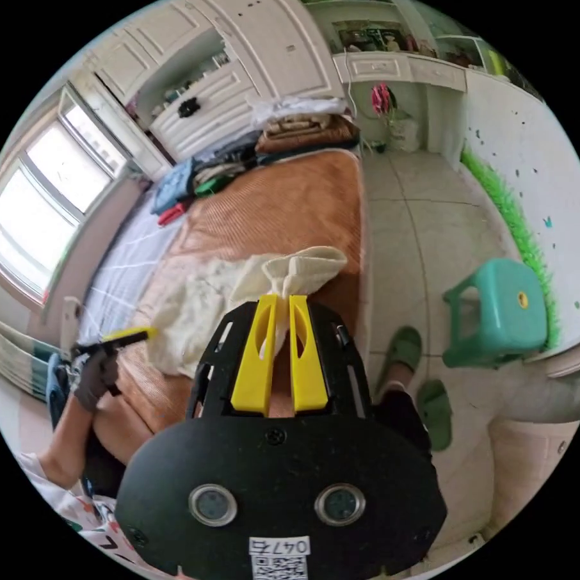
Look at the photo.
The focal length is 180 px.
the point at (179,159) range from camera: 115 cm
Euclidean distance the point at (383,378) to the point at (422,348): 21 cm
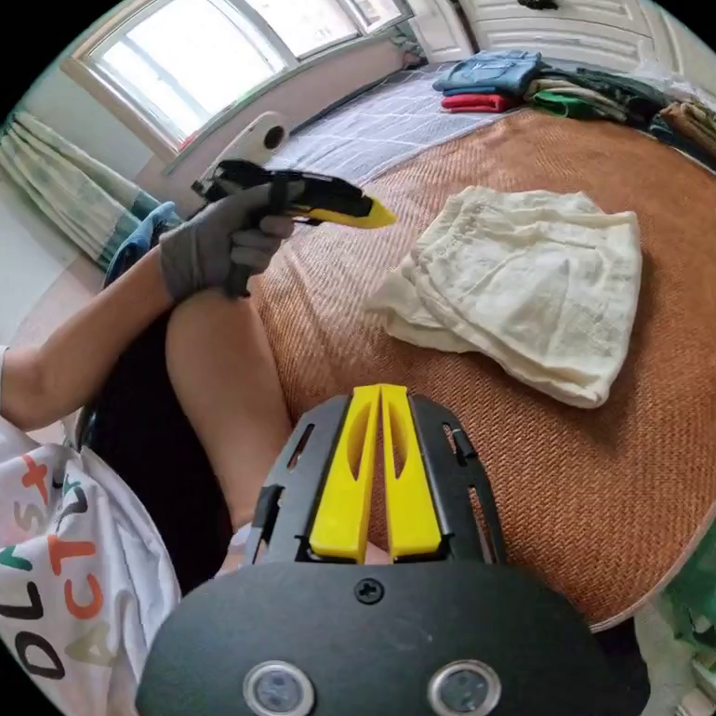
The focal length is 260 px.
the point at (510,520) range from camera: 12 cm
Euclidean distance the point at (242,481) to the point at (510,520): 20 cm
